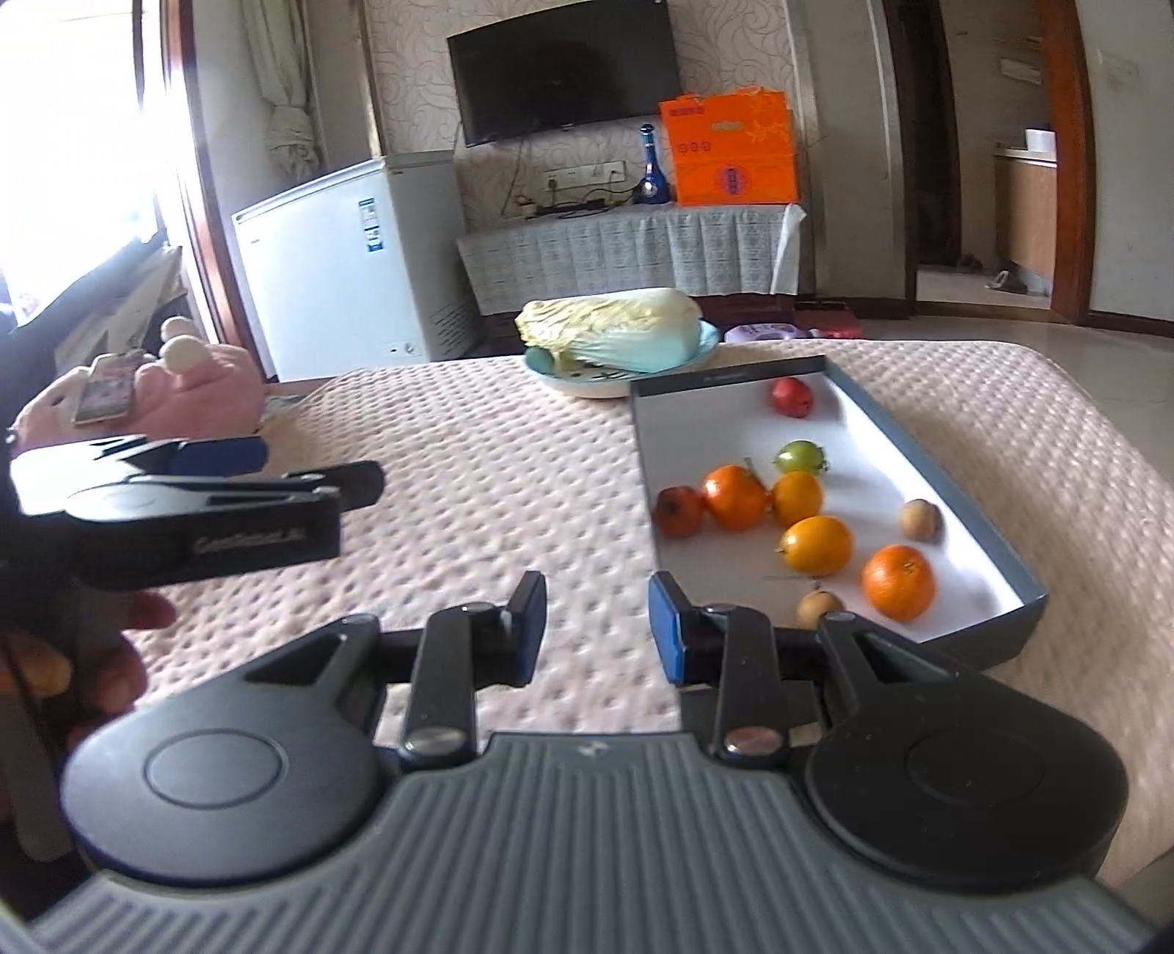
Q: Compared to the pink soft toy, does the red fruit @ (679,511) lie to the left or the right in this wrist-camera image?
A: right
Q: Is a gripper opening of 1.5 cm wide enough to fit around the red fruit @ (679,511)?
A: no
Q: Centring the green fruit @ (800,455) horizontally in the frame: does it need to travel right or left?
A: left
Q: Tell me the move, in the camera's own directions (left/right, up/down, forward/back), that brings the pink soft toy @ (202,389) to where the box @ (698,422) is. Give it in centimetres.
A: 52.3 cm right; 4.5 cm down; 5.1 cm back
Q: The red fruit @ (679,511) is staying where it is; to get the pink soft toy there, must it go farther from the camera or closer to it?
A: closer
